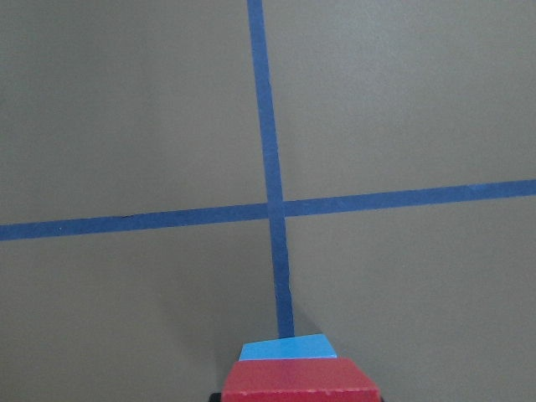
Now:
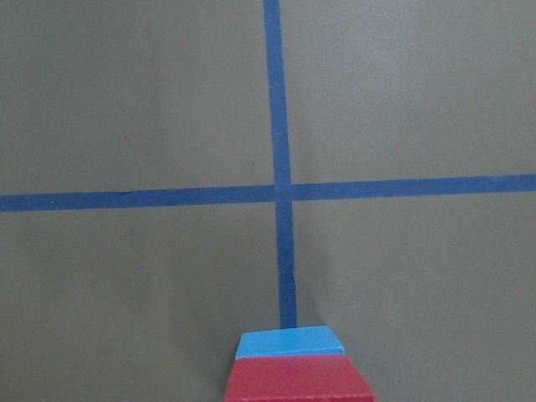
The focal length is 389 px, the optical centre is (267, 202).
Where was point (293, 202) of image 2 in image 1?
[286, 218]
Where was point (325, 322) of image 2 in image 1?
[321, 331]
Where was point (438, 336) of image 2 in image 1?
[428, 339]
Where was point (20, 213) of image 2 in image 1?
[30, 240]
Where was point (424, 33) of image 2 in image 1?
[402, 53]
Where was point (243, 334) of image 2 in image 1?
[244, 345]
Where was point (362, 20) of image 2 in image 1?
[343, 44]
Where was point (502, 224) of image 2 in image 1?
[484, 230]
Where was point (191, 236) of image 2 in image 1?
[191, 254]
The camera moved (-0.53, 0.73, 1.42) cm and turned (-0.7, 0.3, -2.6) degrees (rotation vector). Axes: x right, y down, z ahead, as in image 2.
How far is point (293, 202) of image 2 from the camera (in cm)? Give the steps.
Match in image 1: (286, 218)
Lens distortion: small
Without the rotation = (286, 218) rotated by (0.7, -0.3, 2.6) degrees = (283, 214)
Shift in y = 214 - 202 = 12 px
Pixels from centre = 214 - 202 = 12 px
Depth = (focal length * move down - pixels from centre * move ahead) / shift = (389 * 0.73 - 12 * 1.42) / 12 = (283.97 - 17.04) / 12 = 266.93 / 12 = 22.2 cm
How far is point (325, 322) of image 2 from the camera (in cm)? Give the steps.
Match in image 1: (321, 331)
Lens distortion: small
Without the rotation = (321, 331) rotated by (0.7, -0.3, 2.6) degrees = (313, 328)
Shift in x = 313 - 325 = -12 px
Pixels from centre = 313 - 267 = 46 px
Depth = (focal length * move right - pixels from centre * move ahead) / shift = (389 * (-0.53) - 46 * 1.42) / (-12) = (-206.17 - 65.32) / (-12) = -271.49 / (-12) = 22.6 cm
